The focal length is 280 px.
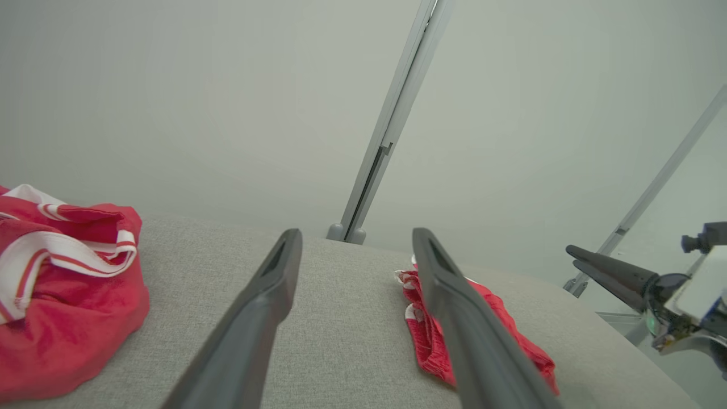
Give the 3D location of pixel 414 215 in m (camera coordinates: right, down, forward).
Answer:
(0.152, -0.006, 0.840)

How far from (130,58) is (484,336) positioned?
0.74 meters

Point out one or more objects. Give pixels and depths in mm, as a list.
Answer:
- red garment (426, 341): 303 mm

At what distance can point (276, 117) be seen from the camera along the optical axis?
2.059ft

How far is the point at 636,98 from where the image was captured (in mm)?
788

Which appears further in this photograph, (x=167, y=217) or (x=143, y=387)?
(x=167, y=217)

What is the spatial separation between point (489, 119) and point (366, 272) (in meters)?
0.58

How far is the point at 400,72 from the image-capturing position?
64.2 centimetres

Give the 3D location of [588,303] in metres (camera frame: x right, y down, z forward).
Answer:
(0.979, 0.372, 1.182)

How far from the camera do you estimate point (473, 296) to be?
0.07 m

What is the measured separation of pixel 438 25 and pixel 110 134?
74.8 centimetres

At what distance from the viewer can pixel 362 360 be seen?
0.27 metres

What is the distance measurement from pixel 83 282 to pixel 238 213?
1.771 feet

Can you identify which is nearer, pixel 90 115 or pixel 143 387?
pixel 143 387

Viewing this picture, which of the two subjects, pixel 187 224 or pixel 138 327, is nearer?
pixel 138 327

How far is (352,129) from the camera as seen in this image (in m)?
0.68

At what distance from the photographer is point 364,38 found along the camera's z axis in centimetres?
59.2

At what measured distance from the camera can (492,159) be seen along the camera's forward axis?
2.615ft
